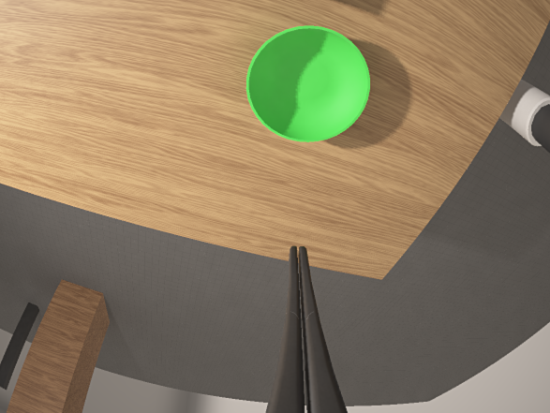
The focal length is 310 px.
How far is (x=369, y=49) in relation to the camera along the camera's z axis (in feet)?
1.10

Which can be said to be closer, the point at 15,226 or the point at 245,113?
the point at 245,113

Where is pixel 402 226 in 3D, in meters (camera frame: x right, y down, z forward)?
(0.226, 0.035, 0.519)

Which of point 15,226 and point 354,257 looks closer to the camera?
point 354,257

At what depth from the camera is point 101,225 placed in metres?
1.69

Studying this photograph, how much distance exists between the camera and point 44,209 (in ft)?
5.30

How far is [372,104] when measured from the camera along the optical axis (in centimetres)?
38.3

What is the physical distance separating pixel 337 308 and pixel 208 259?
3.386 ft

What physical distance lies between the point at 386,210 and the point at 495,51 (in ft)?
1.01

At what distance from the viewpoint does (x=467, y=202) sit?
5.110 feet

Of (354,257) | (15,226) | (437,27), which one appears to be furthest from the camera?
(15,226)

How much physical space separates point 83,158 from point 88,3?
0.804ft

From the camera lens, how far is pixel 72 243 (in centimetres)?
180.6

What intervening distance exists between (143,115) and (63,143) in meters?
0.16

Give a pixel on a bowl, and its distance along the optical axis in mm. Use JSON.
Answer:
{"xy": [307, 83], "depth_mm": 365}

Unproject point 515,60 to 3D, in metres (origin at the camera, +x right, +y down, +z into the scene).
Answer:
(0.348, -0.213, 0.319)

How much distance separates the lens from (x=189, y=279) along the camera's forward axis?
1.99m

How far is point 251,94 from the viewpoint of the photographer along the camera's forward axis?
348 mm
